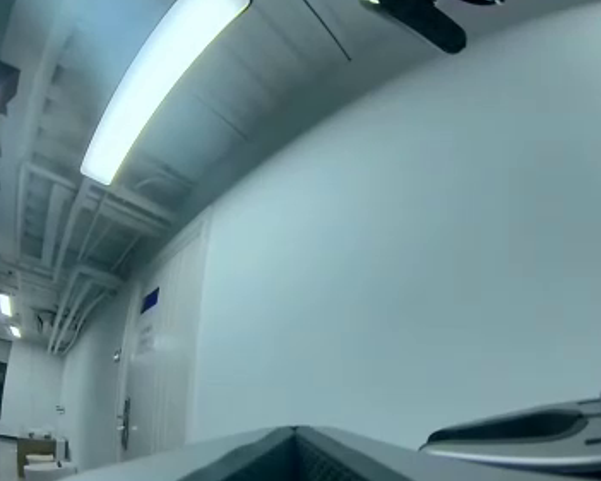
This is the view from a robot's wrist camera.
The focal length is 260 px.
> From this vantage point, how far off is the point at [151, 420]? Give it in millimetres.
About 946 mm from the camera.
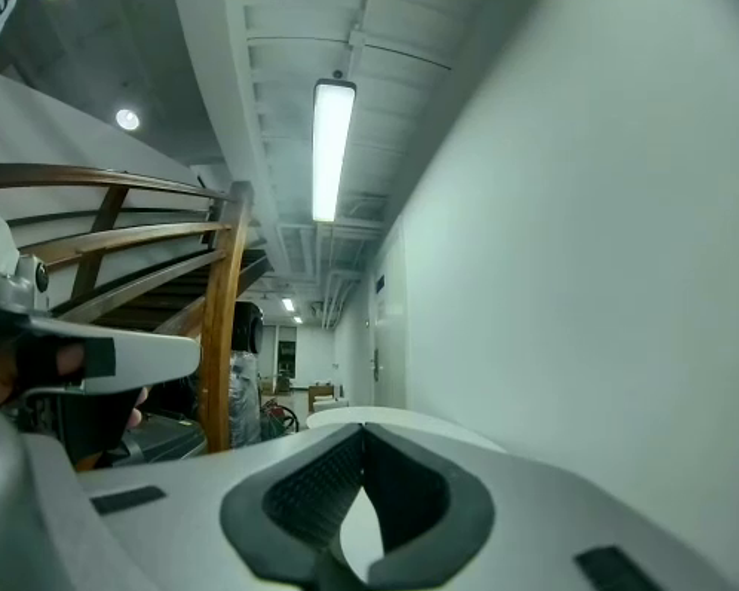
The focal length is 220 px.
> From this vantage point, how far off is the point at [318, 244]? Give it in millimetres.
About 2287 mm from the camera.
